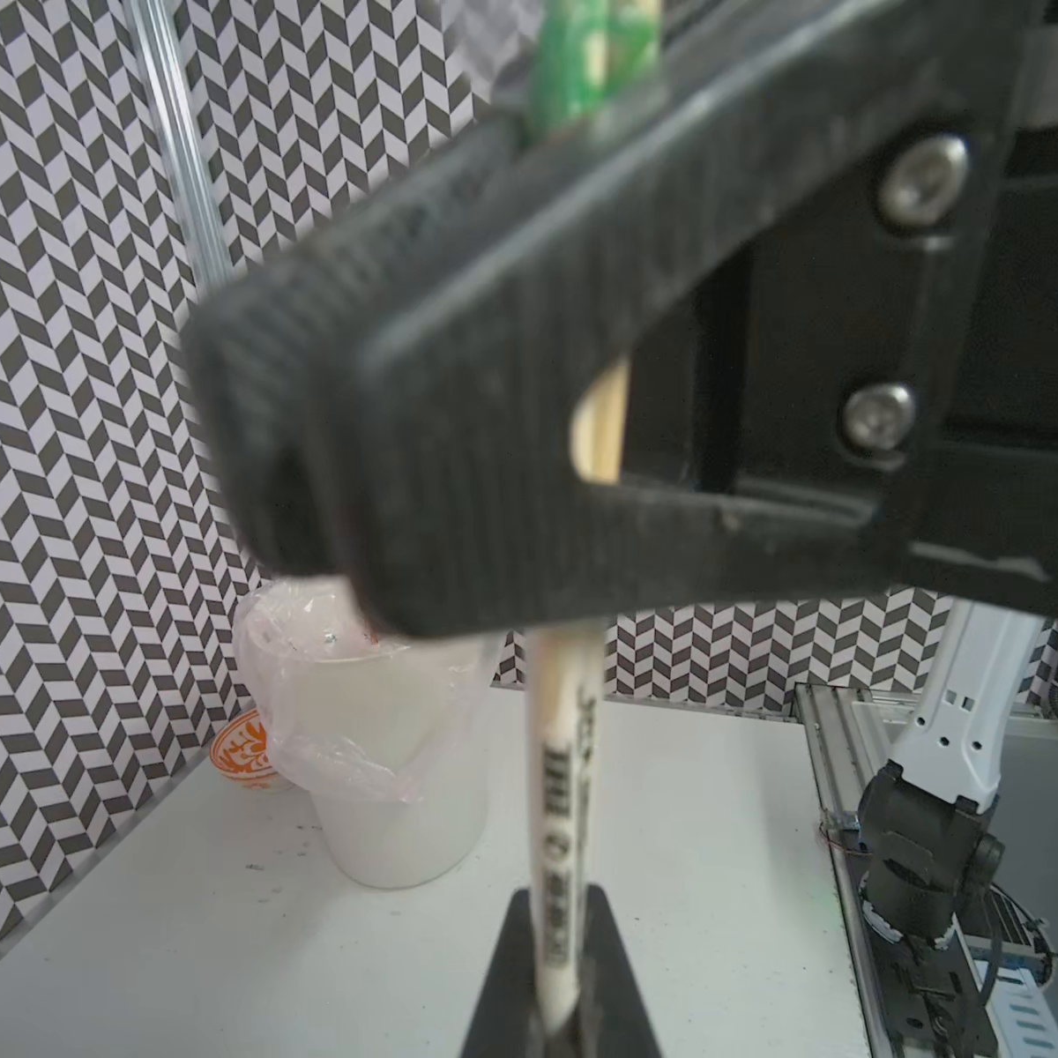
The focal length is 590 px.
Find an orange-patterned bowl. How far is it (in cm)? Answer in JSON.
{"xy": [239, 747], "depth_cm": 62.3}
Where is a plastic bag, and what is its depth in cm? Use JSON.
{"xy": [368, 703], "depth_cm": 42.7}
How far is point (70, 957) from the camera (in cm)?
49.5
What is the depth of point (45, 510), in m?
0.527
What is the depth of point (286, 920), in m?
0.509
